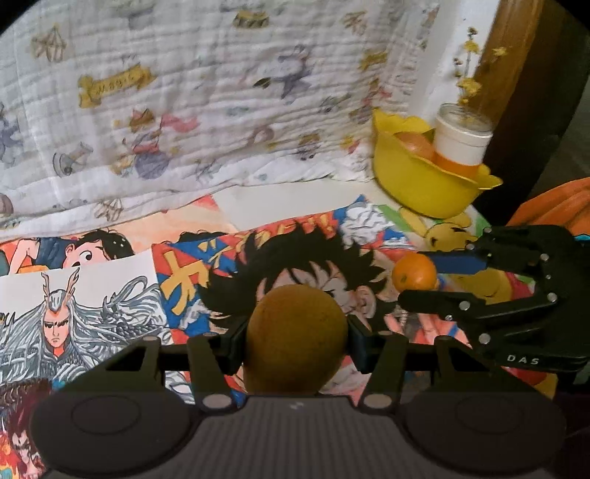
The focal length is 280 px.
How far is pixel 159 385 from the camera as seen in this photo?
2.44 inches

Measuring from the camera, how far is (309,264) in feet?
0.889

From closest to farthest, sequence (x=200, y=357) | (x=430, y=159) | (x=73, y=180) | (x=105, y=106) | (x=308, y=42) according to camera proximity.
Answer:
(x=200, y=357) < (x=105, y=106) < (x=73, y=180) < (x=308, y=42) < (x=430, y=159)

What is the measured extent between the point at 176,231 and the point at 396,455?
27.3cm

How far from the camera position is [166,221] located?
26.6 centimetres

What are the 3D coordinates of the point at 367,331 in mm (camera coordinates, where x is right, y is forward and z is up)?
(33, 122, -36)

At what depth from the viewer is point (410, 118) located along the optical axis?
1.386 ft

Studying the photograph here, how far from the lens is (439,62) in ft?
1.111

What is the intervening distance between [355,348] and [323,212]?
22.9cm

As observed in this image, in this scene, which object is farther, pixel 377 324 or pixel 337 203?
pixel 337 203

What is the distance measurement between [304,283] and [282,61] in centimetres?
23.1

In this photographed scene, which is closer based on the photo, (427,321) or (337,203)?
(427,321)

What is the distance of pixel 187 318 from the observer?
203 millimetres

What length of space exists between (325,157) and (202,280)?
0.859 feet

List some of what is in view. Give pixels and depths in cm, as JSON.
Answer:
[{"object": "printed white cloth", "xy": [184, 110], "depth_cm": 22.1}, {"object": "yellow bowl", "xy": [416, 181], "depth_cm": 32.7}, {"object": "orange", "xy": [412, 275], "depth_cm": 17.9}, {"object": "brown kiwi-like fruit", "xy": [295, 331], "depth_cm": 12.2}]

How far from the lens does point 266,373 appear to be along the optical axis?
0.379ft

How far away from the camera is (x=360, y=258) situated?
29.2cm

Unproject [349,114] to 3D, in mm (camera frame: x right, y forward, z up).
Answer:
(73, 346, 200)
